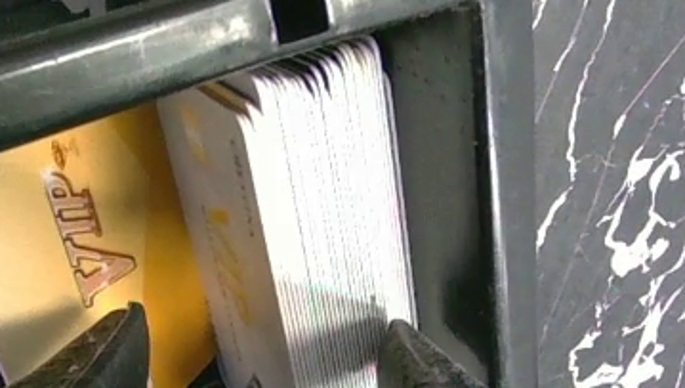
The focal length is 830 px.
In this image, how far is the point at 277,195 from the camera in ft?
0.418

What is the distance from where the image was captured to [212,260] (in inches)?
6.18

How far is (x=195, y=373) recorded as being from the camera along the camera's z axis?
176mm

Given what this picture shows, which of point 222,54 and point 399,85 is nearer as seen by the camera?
point 222,54

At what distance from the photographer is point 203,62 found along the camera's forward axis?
91 mm

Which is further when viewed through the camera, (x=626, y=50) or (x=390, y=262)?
(x=626, y=50)

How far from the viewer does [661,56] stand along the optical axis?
248 millimetres

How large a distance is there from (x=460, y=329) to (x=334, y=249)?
0.026 m

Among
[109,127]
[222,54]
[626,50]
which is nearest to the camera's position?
[222,54]

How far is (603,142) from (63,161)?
16.4cm

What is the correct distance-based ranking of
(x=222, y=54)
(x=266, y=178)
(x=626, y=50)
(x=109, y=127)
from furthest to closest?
(x=626, y=50) → (x=109, y=127) → (x=266, y=178) → (x=222, y=54)

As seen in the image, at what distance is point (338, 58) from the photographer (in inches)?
4.95

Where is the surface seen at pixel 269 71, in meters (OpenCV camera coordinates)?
(-0.011, -0.018, 0.124)

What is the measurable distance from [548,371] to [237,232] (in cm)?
16.5

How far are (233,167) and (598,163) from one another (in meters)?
0.151

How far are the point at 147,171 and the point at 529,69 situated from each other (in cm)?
7.3

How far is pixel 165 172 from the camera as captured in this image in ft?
0.512

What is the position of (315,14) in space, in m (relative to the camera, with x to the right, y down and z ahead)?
(-0.003, -0.021, 0.097)

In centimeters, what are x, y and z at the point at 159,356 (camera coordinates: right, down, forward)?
(-3.8, 3.4, 16.7)

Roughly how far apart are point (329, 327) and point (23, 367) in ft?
0.184

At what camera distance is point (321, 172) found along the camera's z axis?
0.425ft

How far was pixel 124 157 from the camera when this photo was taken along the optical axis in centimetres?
15.0
